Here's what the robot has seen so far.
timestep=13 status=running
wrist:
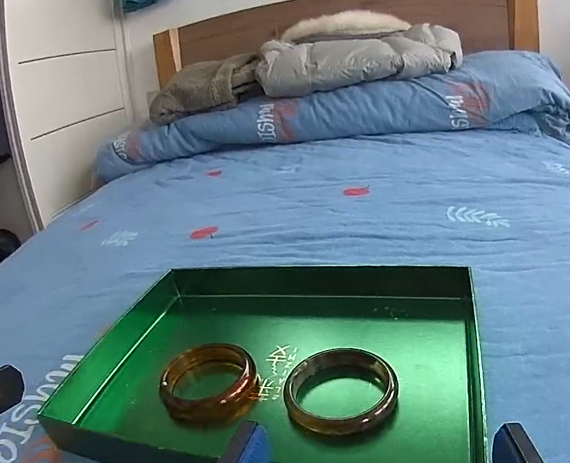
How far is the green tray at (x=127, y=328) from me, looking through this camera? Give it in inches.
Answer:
14.7 inches
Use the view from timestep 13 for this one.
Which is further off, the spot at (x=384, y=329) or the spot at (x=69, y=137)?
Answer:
the spot at (x=69, y=137)
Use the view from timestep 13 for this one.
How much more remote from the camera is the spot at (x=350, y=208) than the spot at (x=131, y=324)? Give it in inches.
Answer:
9.7 inches
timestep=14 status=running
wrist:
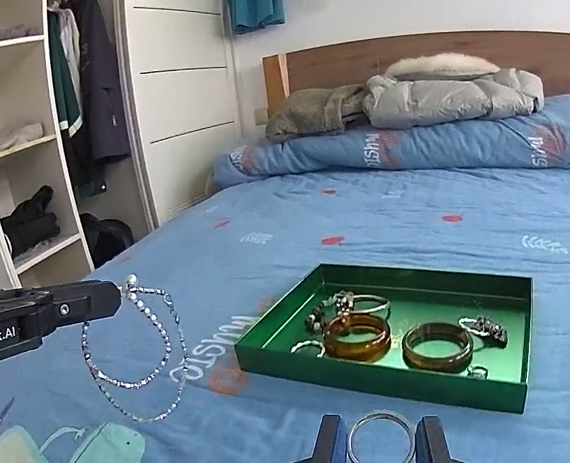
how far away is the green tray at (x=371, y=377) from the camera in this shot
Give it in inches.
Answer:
14.8 inches
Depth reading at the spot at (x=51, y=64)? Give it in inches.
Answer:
53.8 inches
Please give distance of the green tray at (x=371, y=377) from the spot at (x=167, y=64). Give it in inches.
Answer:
69.7 inches
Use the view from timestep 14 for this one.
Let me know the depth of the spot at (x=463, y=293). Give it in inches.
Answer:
20.6 inches
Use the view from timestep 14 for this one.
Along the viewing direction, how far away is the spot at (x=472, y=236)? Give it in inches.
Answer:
28.8 inches
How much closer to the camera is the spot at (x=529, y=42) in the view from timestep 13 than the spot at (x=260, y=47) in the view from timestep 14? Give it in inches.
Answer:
28.9 inches
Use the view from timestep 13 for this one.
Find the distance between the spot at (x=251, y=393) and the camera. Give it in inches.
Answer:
11.4 inches
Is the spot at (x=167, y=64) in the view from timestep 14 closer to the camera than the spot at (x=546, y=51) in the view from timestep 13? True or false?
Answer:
false
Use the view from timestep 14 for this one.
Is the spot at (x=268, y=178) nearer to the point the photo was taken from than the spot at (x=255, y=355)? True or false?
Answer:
false
